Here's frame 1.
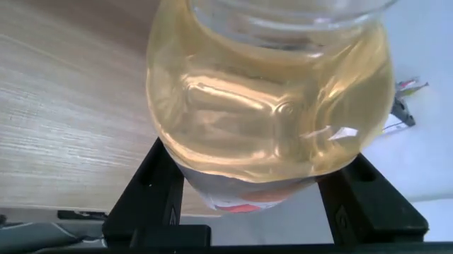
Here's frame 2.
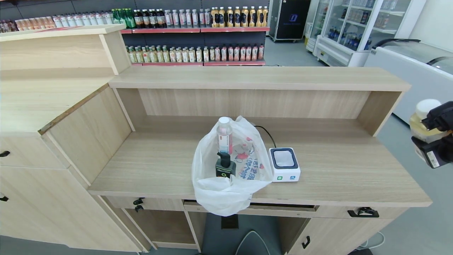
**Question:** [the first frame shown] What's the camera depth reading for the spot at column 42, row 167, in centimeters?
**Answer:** 29.2

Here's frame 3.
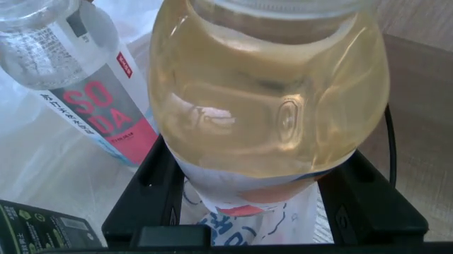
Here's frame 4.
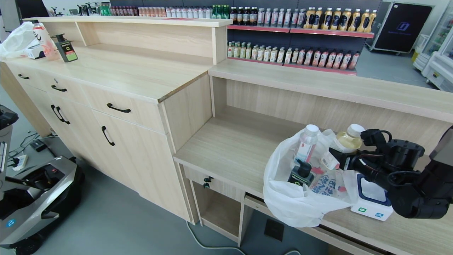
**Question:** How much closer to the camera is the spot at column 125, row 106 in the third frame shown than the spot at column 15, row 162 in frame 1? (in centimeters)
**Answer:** 13.3

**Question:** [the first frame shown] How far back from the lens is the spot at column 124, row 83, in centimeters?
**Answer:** 40.8

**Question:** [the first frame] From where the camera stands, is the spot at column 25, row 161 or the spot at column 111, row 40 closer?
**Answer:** spot at column 25, row 161

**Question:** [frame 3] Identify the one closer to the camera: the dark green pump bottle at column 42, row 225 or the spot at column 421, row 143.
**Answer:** dark green pump bottle at column 42, row 225

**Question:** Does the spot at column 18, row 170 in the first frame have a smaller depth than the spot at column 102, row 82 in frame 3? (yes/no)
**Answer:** no

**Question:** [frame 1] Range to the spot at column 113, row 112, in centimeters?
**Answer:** 37.7

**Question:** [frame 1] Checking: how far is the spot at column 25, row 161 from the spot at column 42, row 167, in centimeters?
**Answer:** 1.9

